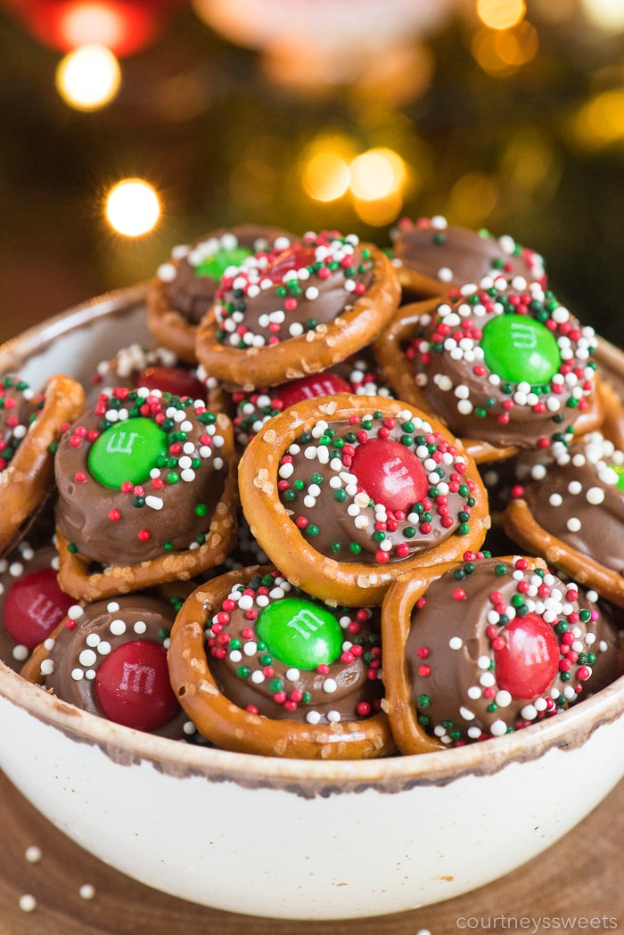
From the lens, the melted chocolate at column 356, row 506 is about 20.1 cm away.
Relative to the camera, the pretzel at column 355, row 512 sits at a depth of 20.1 cm.
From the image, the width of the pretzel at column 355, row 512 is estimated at 3.7 cm.
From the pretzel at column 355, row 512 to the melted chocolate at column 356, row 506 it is 0.1 cm.
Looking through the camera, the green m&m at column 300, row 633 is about 19.8 cm away.
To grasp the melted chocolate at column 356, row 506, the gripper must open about 2.9 cm.
